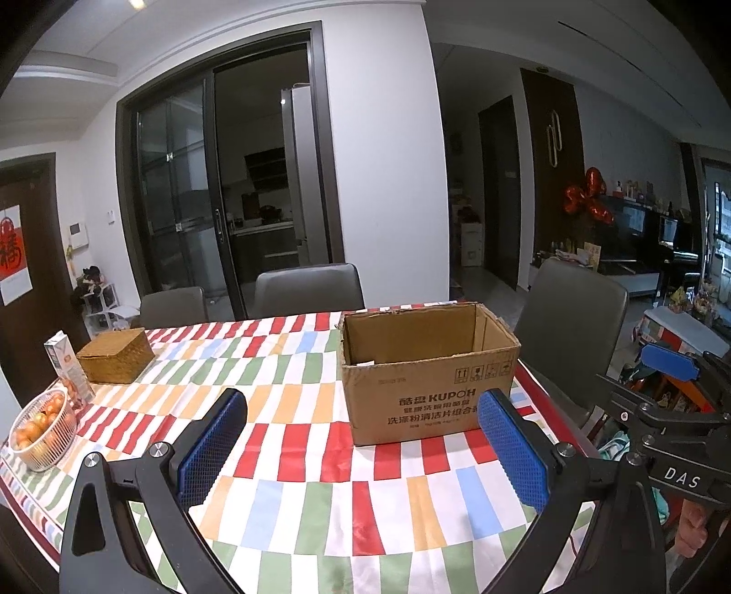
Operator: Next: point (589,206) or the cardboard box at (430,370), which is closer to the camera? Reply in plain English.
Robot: Looking at point (589,206) and the cardboard box at (430,370), what sits nearer the lens is the cardboard box at (430,370).
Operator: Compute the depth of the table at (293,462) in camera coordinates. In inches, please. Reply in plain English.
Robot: From the viewpoint of this photo, the table at (293,462) is 14.1 inches away.
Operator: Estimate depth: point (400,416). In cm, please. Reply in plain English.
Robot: Measured from the camera, point (400,416) is 35.3 centimetres away.
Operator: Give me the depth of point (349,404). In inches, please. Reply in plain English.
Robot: The camera is separated from point (349,404) by 13.4 inches.
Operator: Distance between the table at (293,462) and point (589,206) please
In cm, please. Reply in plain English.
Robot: A straight line from the table at (293,462) to point (589,206) would be 285.9 centimetres long.
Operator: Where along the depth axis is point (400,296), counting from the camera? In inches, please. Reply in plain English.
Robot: Along the camera's viewing axis, point (400,296) is 64.3 inches out.
